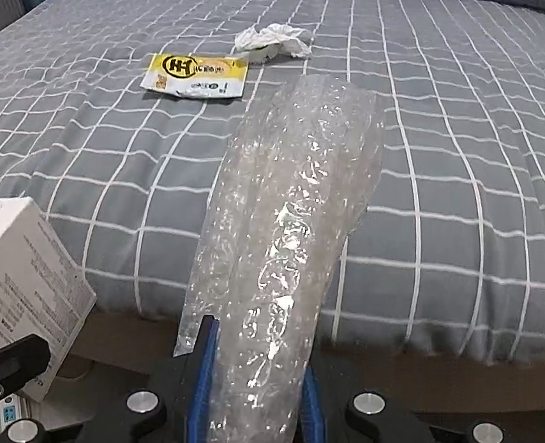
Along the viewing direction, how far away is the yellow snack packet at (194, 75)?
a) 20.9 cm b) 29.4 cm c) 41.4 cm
c)

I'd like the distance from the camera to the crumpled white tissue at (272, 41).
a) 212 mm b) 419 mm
b)

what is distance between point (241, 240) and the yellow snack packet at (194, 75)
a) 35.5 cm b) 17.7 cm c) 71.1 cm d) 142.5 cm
a)

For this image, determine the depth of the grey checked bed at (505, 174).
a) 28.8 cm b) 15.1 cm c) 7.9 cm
a)

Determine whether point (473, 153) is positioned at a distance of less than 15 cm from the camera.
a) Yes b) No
b)

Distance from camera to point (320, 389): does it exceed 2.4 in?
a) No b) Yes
b)

